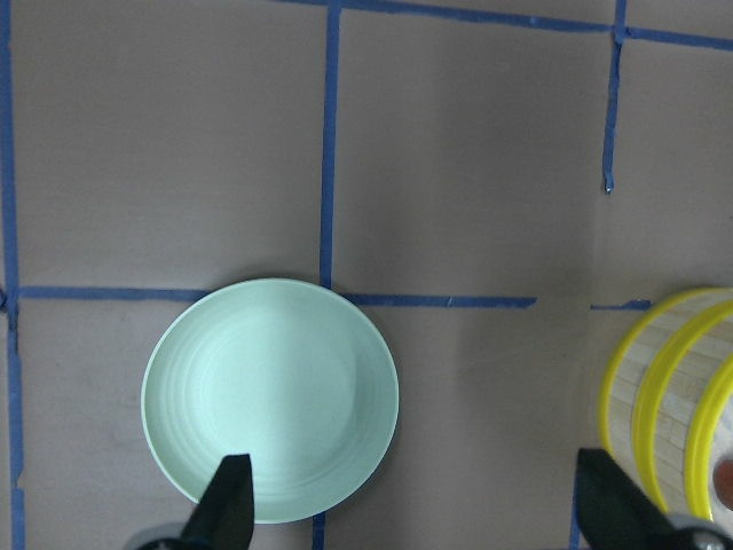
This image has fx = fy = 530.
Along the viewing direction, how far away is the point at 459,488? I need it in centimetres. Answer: approximately 47.9 cm
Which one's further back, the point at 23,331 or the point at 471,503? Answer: the point at 471,503
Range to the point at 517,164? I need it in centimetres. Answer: approximately 46.0 cm
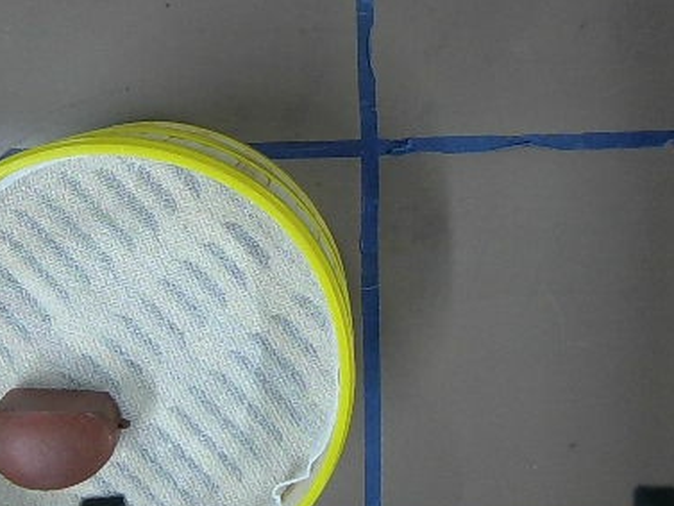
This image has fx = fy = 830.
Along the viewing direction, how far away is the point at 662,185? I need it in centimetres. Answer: approximately 49.2 cm
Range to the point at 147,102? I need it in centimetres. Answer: approximately 47.4 cm
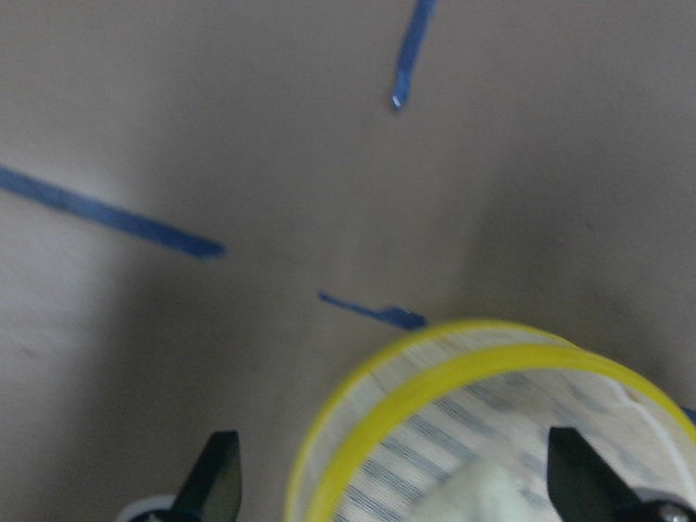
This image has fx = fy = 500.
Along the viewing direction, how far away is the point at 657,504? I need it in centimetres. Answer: approximately 10.7 cm
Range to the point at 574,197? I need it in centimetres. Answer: approximately 28.5 cm
